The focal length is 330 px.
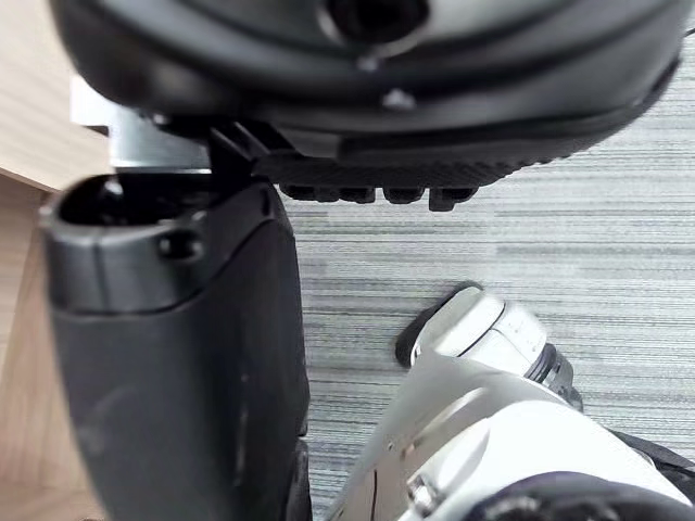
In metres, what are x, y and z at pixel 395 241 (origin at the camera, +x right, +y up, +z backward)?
(0.079, 0.049, -0.607)

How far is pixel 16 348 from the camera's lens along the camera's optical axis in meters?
0.573

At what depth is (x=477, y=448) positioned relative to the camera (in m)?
0.095

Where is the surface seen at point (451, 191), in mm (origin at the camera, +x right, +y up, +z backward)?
(29, 22, -95)

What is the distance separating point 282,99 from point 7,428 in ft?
2.764

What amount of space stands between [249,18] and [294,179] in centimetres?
3.8

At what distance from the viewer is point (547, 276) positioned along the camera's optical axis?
0.562 meters

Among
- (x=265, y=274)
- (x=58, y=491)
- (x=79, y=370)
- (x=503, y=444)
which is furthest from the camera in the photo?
(x=58, y=491)

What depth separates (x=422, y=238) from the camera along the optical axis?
0.601m

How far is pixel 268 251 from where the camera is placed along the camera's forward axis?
65 millimetres

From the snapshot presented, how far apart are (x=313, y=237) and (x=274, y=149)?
0.574 meters

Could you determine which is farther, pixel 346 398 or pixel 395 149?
pixel 346 398

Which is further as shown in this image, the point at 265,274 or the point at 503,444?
the point at 503,444

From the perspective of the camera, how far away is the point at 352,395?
572 millimetres

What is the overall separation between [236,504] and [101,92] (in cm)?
7.0

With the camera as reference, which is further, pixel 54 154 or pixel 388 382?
pixel 388 382

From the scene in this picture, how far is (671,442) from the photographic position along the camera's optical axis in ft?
1.640

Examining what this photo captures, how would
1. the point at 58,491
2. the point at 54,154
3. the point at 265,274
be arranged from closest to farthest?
the point at 265,274 → the point at 54,154 → the point at 58,491

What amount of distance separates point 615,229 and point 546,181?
138 millimetres

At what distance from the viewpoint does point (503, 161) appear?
6.0 centimetres

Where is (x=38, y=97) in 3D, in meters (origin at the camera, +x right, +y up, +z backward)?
(-0.308, 0.169, -0.311)

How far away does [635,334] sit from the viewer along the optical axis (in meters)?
0.532

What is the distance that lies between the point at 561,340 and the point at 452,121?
613mm
